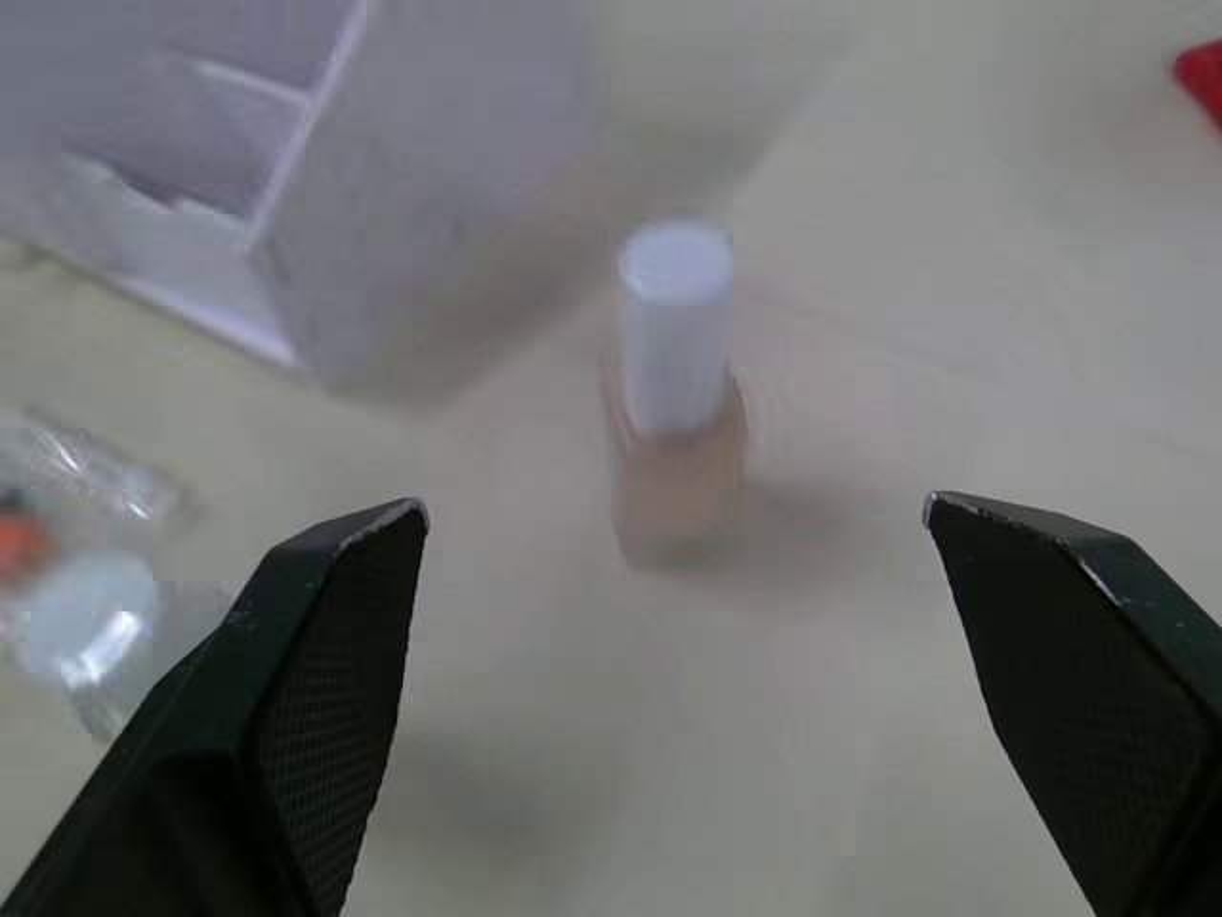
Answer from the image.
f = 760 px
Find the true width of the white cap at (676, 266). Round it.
0.02 metres
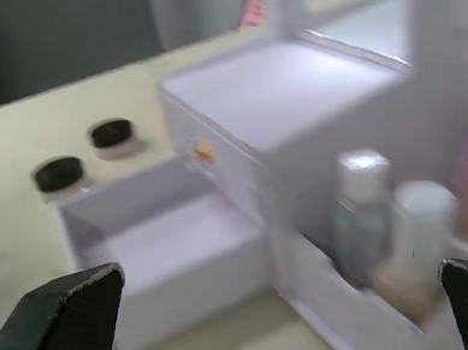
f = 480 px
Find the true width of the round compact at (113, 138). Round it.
0.05 metres
